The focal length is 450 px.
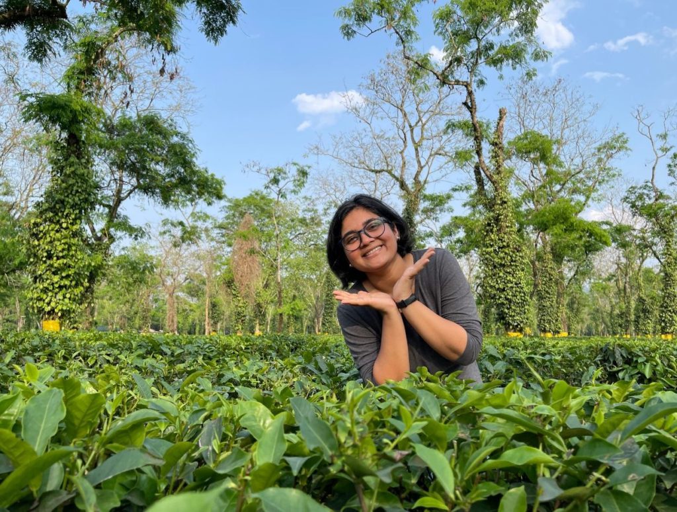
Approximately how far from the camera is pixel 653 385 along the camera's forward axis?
1060 millimetres

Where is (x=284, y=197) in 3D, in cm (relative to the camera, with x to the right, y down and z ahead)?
(-304, -330, 2550)

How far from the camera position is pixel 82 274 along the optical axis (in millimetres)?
11945

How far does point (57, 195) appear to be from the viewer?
11.6 meters

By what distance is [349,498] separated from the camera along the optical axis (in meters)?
0.61

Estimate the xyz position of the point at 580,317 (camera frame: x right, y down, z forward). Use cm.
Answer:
(2587, 662, 4844)

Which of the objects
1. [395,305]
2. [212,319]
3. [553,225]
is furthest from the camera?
[212,319]

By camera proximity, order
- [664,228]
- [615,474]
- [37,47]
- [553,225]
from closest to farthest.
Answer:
[615,474], [37,47], [553,225], [664,228]

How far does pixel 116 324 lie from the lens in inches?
1866

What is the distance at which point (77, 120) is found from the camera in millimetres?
11383

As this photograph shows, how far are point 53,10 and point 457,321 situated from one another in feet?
30.3

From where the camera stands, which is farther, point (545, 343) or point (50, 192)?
point (50, 192)

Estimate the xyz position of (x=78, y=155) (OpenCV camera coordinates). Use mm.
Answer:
(-6868, -2644, 11945)

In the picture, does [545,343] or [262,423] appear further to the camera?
[545,343]

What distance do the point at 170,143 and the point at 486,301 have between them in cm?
1419

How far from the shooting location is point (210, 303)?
43.8 metres

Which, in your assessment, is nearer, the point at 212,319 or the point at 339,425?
the point at 339,425

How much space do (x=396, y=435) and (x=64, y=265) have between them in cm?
1298

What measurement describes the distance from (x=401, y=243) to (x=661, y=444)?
1788 mm

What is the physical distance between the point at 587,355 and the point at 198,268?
110 ft

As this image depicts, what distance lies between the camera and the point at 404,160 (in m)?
20.3

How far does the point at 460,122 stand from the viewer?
1725 cm

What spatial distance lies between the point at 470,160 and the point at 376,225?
17627mm
